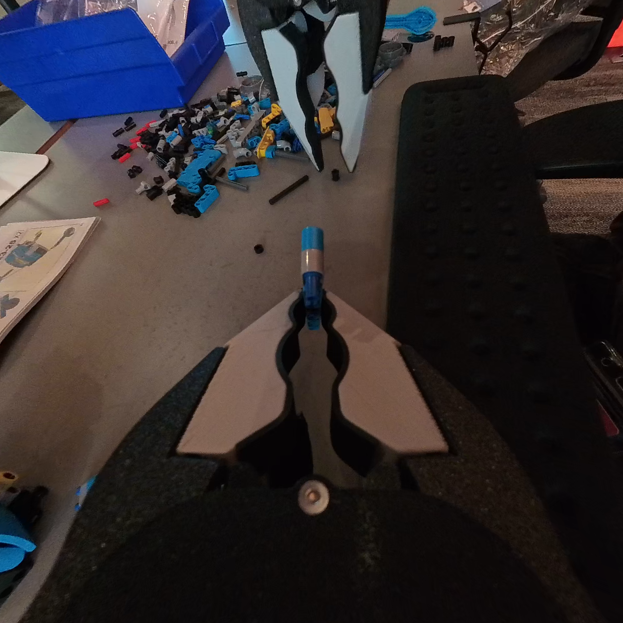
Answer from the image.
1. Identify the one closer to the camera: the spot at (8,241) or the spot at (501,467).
the spot at (501,467)
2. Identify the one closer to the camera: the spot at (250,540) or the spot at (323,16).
the spot at (250,540)
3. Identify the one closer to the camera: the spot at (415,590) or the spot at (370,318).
the spot at (415,590)
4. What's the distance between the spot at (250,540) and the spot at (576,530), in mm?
about 137 millimeters
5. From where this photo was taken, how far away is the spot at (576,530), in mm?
about 104 millimeters
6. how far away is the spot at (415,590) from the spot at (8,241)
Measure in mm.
about 459 millimeters
